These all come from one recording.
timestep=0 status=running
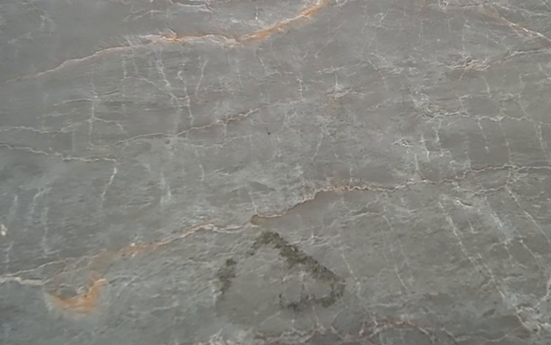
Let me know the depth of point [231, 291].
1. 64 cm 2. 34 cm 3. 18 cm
3.
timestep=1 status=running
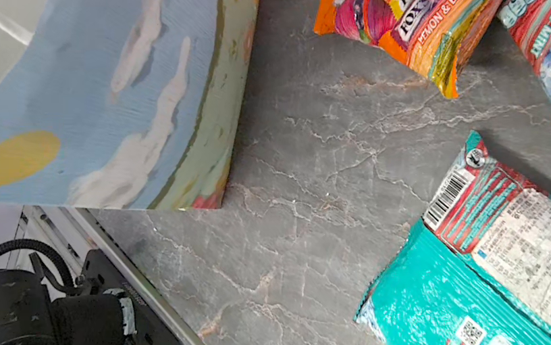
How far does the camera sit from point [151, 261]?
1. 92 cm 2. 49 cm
2.
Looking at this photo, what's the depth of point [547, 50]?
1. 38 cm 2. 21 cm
2.
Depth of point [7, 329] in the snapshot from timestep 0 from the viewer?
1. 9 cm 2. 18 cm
2.
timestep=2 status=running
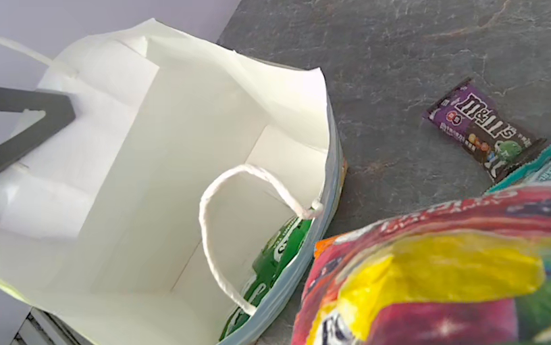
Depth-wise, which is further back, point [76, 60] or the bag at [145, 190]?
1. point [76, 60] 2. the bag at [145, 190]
2.
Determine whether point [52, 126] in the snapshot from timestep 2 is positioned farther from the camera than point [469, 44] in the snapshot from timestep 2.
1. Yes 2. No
2.
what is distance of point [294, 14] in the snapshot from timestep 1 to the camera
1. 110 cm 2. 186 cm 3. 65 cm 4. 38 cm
4.
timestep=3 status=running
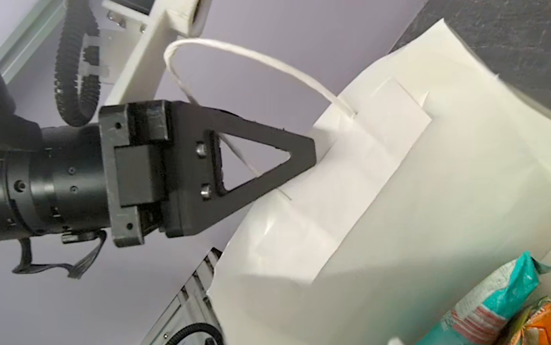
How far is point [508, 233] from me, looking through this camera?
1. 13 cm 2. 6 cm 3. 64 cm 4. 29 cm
4.
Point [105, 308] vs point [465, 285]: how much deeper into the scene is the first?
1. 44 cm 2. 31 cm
1.
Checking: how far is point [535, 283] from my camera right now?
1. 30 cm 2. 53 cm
1.
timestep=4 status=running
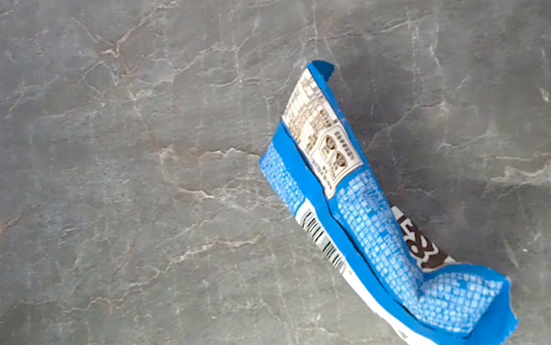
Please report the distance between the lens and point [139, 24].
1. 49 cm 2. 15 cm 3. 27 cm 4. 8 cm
3.
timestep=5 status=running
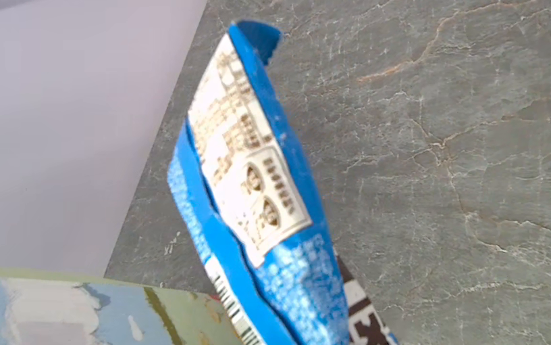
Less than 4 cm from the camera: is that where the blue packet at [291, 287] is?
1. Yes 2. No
2.
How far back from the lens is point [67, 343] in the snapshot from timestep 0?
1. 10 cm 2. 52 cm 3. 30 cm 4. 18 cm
4.
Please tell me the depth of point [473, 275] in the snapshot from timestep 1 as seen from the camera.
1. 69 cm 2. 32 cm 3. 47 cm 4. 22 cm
4.
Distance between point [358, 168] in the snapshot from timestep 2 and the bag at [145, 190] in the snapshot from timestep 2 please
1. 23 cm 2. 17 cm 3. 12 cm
1.
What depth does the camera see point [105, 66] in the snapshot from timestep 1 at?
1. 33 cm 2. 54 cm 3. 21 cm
3.
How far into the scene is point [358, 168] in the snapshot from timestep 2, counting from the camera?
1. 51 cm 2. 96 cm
1.
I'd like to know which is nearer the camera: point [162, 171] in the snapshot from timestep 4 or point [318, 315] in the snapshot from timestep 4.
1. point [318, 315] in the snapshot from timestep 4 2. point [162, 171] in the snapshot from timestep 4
1.
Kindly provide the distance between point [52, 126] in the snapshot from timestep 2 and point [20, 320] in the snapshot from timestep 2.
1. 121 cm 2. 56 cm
2.
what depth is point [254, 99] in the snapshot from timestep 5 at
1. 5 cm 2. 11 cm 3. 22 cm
2.
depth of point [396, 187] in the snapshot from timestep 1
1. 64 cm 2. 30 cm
2.
